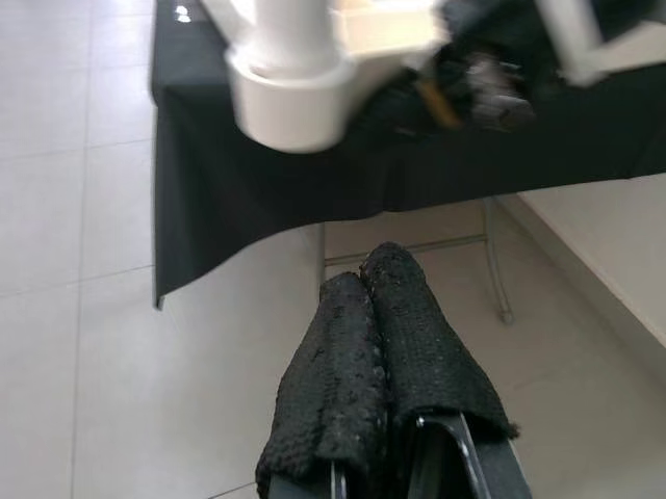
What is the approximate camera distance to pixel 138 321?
0.875m

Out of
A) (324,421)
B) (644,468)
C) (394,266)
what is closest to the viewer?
(324,421)

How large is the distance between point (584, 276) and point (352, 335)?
44.06 inches

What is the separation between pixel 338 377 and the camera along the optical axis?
0.060m

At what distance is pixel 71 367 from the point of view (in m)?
0.807

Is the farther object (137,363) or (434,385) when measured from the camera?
(137,363)

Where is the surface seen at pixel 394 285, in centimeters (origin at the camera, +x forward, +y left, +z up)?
(8.0, -1.1, -0.7)

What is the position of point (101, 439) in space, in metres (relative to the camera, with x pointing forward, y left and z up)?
(0.747, 0.419, -0.341)

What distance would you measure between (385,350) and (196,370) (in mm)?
845

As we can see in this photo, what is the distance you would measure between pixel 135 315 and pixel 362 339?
36.50 inches

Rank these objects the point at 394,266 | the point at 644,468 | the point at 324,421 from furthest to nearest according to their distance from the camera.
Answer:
the point at 644,468 → the point at 394,266 → the point at 324,421

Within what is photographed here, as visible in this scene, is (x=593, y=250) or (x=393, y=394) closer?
(x=393, y=394)

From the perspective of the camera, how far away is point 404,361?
0.063 meters

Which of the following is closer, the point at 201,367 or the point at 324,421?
the point at 324,421

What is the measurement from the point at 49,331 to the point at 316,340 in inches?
38.30

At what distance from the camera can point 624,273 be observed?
88.4 cm

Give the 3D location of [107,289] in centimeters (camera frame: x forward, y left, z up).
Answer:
(90.9, 49.5, -8.9)

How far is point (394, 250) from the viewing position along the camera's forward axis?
0.308 feet

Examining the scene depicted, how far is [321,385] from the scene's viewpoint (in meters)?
0.060

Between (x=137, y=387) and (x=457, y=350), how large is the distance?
877 millimetres

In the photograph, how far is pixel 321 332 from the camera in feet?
0.234

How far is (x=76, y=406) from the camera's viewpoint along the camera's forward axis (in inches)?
30.39
